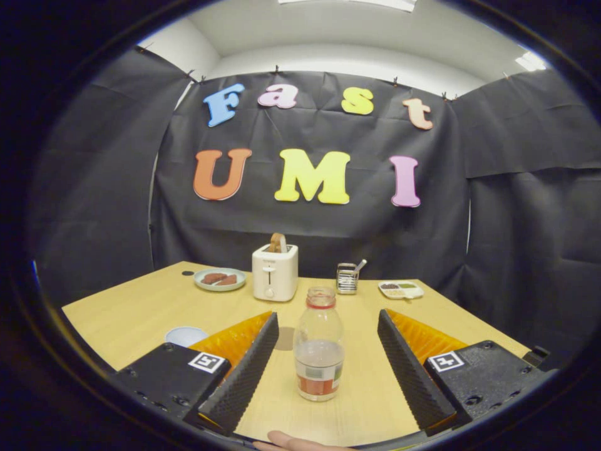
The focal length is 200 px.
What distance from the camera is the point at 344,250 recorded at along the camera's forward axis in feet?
3.002

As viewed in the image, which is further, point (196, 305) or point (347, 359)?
point (196, 305)

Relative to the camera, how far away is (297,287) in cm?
71.0

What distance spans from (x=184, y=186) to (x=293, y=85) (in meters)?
0.925

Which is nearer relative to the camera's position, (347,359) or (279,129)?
(347,359)

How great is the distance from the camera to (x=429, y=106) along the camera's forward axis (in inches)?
35.93

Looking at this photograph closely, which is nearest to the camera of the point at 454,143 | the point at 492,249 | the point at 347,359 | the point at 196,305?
the point at 347,359

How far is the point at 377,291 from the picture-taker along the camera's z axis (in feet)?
2.193

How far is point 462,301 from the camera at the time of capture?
809 millimetres

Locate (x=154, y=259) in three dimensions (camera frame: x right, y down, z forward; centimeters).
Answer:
(-89.0, 21.8, 99.3)

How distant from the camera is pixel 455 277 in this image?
87.2cm

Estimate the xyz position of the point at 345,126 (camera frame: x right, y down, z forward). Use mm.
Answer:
(223, -612, 960)

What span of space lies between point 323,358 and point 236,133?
1.165 m

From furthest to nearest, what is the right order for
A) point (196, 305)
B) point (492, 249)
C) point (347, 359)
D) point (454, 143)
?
point (454, 143), point (492, 249), point (196, 305), point (347, 359)

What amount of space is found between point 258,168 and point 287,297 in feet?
2.301

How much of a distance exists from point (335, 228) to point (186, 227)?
2.500 feet

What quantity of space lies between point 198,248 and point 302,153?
0.760m

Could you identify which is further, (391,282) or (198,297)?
(391,282)

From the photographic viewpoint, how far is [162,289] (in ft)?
1.838

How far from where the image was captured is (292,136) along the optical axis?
0.966 m

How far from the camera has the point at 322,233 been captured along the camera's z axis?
3.019 feet

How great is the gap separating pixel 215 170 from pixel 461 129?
1.492m

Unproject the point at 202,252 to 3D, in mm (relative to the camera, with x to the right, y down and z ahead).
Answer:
(-508, 153, 966)
